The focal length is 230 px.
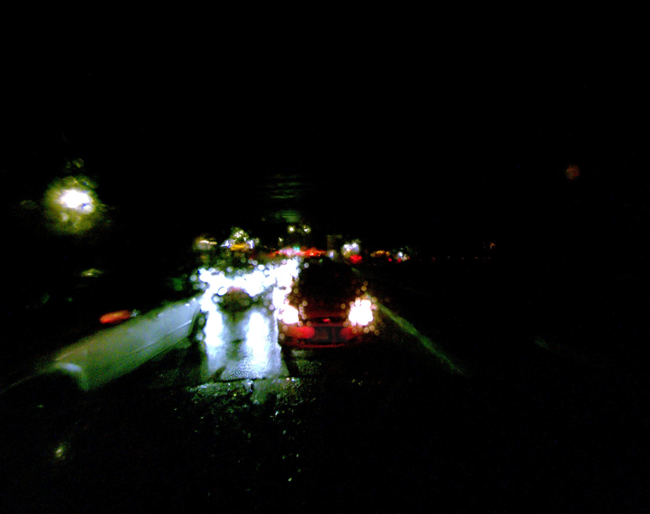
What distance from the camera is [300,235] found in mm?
79669

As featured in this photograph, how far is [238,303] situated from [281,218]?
13.3 m

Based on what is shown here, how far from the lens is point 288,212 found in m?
17.5

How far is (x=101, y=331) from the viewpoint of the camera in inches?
93.3

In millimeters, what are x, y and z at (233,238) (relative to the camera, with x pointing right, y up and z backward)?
(-26770, 6247, -66076)

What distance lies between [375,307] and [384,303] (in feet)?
1.08

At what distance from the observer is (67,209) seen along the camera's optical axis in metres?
10.6

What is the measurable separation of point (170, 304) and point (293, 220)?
18.2m

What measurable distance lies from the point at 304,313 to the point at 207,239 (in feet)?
77.6

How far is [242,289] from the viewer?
8.23 metres

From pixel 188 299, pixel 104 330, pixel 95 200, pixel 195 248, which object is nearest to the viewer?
pixel 104 330

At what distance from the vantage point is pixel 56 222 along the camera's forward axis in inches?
400

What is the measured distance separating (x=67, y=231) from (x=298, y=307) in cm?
1358

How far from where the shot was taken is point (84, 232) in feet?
37.4

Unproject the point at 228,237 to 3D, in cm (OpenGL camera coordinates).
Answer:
(-3248, 731, -7583)

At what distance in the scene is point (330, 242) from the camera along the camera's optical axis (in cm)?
4187

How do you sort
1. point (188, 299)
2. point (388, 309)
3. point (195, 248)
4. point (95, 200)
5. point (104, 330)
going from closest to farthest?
point (104, 330)
point (188, 299)
point (388, 309)
point (95, 200)
point (195, 248)

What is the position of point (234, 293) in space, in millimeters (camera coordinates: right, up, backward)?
(-3266, -1192, -8102)

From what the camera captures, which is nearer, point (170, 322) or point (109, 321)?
point (109, 321)

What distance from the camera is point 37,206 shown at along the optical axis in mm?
9477

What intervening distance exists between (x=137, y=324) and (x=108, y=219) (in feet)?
46.3

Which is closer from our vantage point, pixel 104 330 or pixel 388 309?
pixel 104 330
